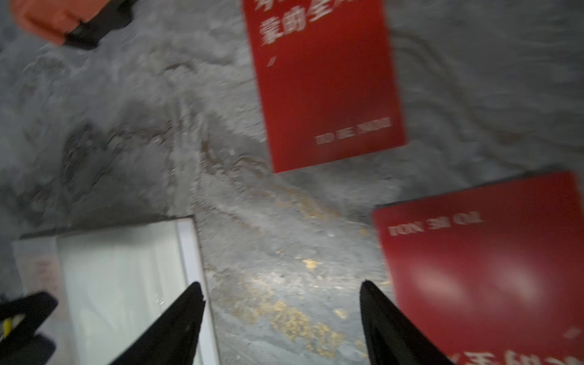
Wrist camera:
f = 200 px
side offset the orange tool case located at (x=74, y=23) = 8 in to the left
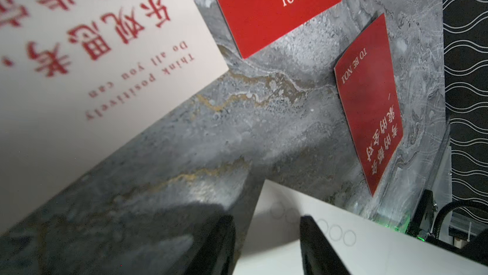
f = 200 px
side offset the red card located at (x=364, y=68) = 3 in to the right
